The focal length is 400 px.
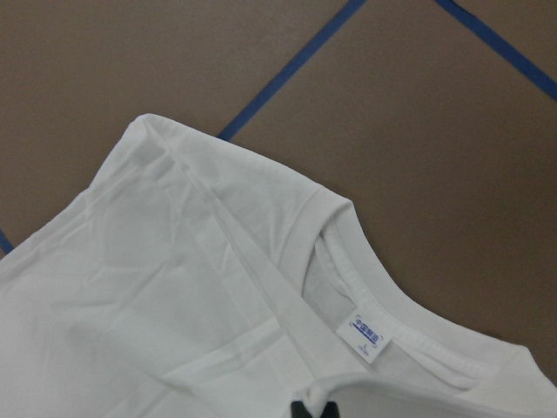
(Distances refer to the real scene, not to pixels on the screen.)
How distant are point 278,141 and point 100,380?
23.6cm

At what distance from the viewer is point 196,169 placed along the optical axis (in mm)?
316

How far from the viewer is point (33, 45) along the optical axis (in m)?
0.370

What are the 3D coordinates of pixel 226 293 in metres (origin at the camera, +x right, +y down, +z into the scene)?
(-0.040, 0.064, 0.302)

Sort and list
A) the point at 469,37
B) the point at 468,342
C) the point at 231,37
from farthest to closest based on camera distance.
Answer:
1. the point at 231,37
2. the point at 469,37
3. the point at 468,342

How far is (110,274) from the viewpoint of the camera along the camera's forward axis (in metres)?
0.327

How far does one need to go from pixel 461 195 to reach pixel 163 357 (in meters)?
0.249

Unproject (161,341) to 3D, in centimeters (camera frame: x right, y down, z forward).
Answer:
(-9.1, 10.4, 31.1)

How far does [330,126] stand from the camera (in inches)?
11.73

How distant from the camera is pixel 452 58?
0.287 m

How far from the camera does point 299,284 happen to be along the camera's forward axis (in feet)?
0.954

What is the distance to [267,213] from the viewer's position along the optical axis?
30.0 cm

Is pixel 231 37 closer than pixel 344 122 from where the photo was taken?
No

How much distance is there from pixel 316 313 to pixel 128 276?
0.153 meters

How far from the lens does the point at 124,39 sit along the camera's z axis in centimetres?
34.7

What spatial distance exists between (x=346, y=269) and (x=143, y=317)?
163mm

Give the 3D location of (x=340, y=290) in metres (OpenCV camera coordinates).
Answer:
(0.043, 0.059, 0.286)

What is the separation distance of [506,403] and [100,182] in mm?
335

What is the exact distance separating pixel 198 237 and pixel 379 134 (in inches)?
6.12

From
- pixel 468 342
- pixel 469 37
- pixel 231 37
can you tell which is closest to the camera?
pixel 468 342

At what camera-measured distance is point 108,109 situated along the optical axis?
343 millimetres

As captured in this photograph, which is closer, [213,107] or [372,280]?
[372,280]
